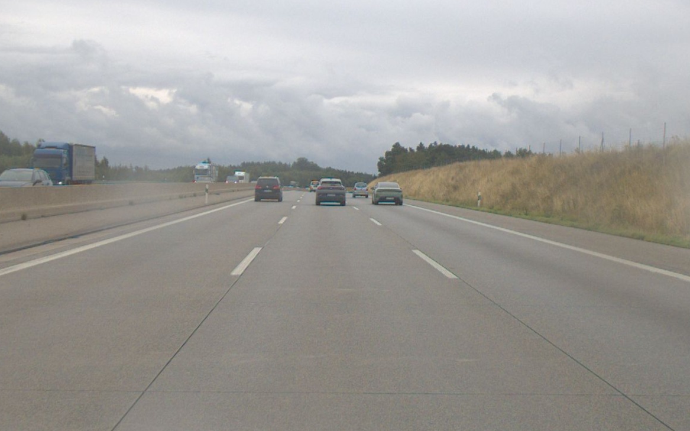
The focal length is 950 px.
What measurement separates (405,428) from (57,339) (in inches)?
175

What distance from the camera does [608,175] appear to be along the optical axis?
4883 cm

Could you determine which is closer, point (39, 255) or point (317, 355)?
point (317, 355)

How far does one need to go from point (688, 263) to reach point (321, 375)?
12745 mm

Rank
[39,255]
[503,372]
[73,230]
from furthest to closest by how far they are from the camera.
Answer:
[73,230]
[39,255]
[503,372]

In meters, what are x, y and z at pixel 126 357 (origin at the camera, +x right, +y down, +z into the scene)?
(-1.88, 1.16, 8.29)

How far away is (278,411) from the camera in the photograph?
6401 millimetres

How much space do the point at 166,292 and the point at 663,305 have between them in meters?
6.44

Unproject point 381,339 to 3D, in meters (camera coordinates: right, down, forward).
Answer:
(0.35, 1.14, 9.25)

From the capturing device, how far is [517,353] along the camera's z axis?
8.60 meters

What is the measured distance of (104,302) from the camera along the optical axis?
11.8m

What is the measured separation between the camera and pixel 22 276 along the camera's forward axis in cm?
1473

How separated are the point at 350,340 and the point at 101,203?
95.9 ft

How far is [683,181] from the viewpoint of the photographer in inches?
1485

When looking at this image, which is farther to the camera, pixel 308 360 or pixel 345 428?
pixel 308 360

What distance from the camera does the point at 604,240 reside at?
25.3 metres

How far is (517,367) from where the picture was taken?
25.9 ft

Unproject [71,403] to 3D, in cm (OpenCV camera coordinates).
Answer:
(-186, 122, 657)

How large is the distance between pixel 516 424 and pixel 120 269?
11.0 m

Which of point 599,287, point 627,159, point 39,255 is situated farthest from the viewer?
point 627,159

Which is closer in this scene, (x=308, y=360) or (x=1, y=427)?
(x=1, y=427)

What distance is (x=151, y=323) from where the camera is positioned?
33.2 ft

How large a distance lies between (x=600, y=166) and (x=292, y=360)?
46.2 m
